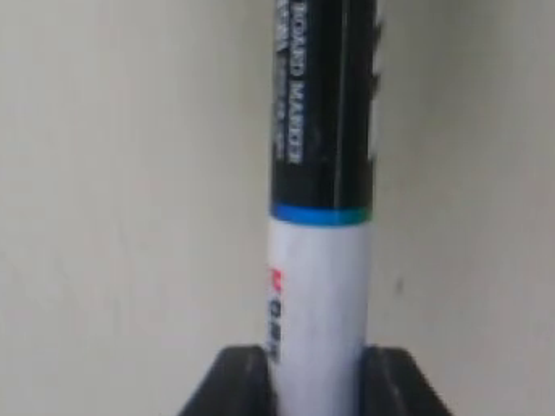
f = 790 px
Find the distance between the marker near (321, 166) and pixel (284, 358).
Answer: 1.1 in
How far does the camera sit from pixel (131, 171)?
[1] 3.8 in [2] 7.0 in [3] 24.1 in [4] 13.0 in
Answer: 2
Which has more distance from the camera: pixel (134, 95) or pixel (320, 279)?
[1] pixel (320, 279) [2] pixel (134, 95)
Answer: 2
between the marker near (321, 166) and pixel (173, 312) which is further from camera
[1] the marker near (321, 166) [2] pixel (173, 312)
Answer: 2
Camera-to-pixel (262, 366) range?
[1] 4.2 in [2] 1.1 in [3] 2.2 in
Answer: 1
